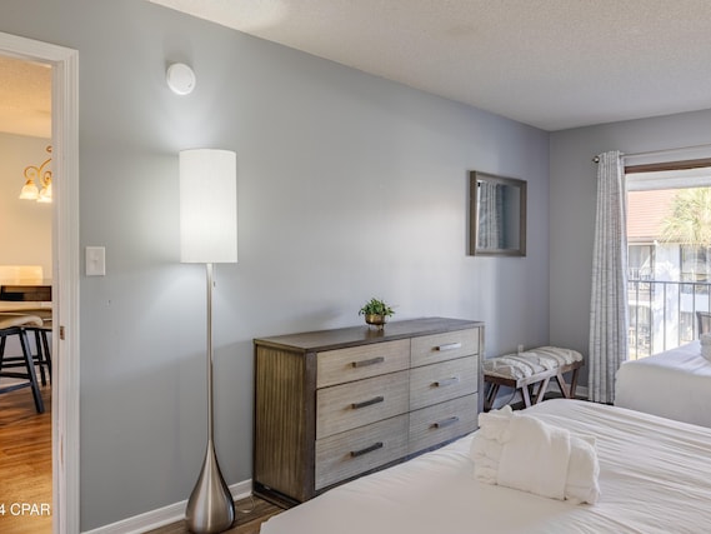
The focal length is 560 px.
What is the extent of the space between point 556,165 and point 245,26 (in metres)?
3.40

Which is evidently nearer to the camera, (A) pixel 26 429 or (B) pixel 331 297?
(B) pixel 331 297

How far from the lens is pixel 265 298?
9.78ft

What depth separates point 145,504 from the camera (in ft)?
8.38

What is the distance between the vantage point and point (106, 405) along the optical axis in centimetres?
242

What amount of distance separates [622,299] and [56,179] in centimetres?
422

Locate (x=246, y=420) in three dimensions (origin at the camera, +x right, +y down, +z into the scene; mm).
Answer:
(-564, 798, 2907)

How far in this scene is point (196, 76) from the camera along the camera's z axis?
2.70 metres

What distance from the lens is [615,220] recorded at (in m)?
4.69

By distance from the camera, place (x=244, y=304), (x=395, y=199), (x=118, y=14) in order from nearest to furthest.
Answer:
1. (x=118, y=14)
2. (x=244, y=304)
3. (x=395, y=199)

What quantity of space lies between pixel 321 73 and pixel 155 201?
1.28 m

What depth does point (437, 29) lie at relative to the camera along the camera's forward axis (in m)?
2.81

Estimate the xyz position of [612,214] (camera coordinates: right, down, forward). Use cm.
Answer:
(217, -44, 470)

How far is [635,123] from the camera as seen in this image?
4.67 metres

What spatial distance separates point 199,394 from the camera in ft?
8.94

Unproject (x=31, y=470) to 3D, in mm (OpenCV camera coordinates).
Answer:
(-1865, 1174, 3235)

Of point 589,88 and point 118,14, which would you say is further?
point 589,88

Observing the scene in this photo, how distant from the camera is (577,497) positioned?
149 cm

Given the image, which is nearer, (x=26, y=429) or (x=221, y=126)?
(x=221, y=126)

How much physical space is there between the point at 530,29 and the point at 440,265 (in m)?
1.75

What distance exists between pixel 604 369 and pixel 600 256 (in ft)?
3.14

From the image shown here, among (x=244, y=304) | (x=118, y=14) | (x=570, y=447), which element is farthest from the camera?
(x=244, y=304)

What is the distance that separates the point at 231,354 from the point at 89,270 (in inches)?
31.7
